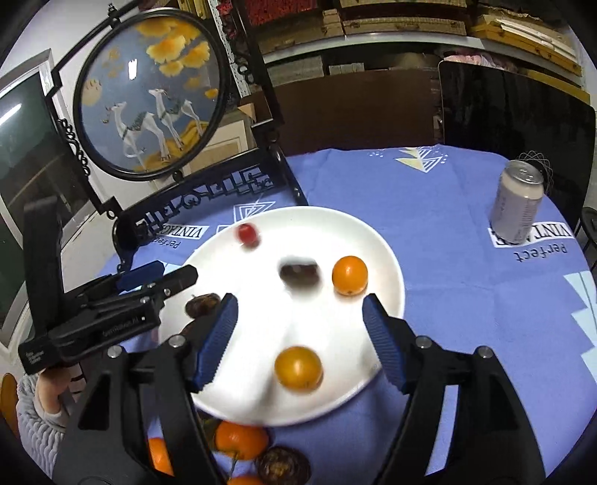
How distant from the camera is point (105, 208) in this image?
13.16 inches

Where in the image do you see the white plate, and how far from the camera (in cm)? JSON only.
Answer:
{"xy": [261, 396], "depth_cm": 15.8}

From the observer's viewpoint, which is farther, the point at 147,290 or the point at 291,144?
the point at 291,144

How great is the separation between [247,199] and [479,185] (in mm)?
419

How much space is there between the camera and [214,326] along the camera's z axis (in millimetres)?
86

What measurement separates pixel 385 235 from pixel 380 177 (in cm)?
13.9

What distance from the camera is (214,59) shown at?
248 mm

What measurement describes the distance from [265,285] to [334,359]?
0.12m

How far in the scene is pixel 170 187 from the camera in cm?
35.7

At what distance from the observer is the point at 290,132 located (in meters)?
1.04

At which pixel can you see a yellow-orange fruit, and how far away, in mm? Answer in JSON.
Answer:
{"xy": [299, 368], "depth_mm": 145}

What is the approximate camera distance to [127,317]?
0.339 ft

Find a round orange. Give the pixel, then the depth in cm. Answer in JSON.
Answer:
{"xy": [350, 275], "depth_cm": 19.9}

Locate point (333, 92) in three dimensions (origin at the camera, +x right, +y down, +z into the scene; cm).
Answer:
(14.9, -62.8, 84.7)

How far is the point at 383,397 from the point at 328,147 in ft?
3.43

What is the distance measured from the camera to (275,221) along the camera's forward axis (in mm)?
304

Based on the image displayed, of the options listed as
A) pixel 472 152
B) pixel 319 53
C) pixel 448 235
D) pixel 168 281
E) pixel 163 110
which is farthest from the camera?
pixel 319 53

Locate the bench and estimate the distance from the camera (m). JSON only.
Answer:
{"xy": [466, 299], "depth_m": 0.176}

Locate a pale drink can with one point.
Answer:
(517, 205)

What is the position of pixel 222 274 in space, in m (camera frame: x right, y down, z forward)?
(-0.097, 0.049, 0.281)

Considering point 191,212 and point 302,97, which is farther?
point 302,97

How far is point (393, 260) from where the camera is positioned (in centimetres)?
19.9

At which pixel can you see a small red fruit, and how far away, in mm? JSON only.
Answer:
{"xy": [248, 234], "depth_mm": 288}
